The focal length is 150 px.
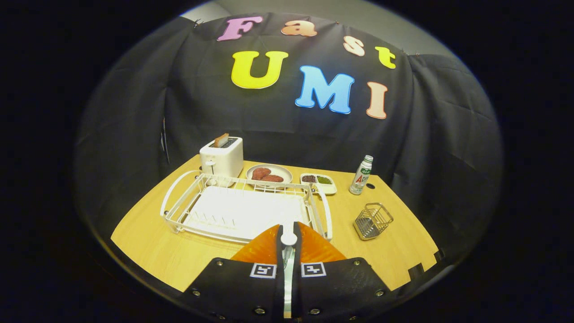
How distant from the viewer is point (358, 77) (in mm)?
691

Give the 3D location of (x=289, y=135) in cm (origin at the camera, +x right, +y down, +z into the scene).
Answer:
(-0.8, -20.7, 81.9)

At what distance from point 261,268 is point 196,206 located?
0.443 metres

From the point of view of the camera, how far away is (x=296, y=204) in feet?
1.591

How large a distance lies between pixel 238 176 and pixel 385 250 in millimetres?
655

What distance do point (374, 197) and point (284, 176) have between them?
0.443m

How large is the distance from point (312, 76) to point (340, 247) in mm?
915

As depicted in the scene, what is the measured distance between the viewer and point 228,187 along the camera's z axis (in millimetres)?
517

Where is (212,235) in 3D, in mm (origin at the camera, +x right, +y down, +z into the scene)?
(-183, 183, 274)

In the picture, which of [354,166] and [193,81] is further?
[354,166]

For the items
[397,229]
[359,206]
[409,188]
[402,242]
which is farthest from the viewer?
[409,188]

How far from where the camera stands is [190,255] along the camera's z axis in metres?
0.225

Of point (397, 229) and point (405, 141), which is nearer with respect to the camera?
point (397, 229)

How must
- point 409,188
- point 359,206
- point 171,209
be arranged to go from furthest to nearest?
1. point 409,188
2. point 359,206
3. point 171,209

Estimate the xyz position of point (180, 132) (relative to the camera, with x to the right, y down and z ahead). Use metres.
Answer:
(-0.692, -0.250, 0.704)

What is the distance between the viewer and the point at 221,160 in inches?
17.79

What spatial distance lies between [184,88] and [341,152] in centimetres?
112.0

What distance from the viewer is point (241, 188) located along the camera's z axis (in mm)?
530

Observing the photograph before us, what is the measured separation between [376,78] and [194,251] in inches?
51.99

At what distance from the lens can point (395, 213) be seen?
48.1 cm

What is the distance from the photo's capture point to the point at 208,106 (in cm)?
67.6

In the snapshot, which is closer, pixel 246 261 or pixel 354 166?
pixel 246 261

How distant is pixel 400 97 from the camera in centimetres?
73.5
